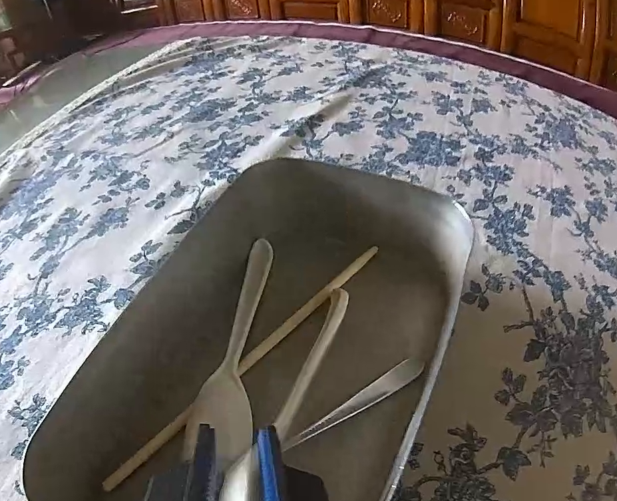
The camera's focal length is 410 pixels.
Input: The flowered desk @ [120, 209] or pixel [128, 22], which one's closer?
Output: The flowered desk @ [120, 209].
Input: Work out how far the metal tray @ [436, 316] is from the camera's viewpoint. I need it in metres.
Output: 0.209 m.
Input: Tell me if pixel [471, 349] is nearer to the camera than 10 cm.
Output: Nope.
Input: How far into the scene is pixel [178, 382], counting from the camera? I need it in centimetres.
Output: 18.5 cm.
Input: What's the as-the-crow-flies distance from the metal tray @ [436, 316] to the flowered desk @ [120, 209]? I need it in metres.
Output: 0.238 m.
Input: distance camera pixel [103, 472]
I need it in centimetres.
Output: 14.2 cm.
